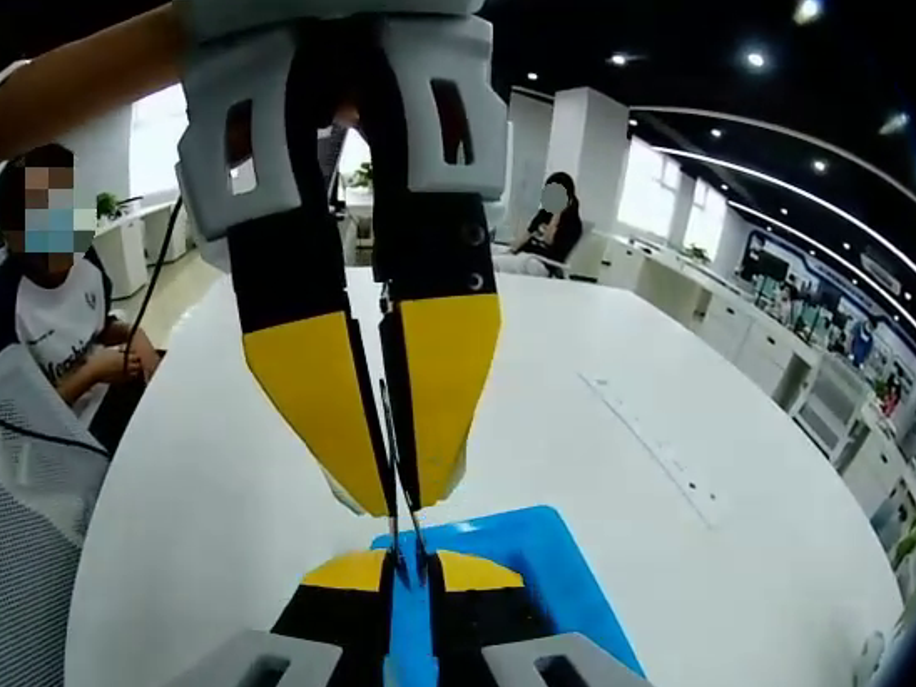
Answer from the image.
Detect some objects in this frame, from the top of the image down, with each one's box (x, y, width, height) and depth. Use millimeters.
green potted plant: [349, 160, 24, 31]; 2777 mm
white cabinet: [140, 202, 47, 62]; 2794 mm
white cabinet: [598, 241, 47, 50]; 2738 mm

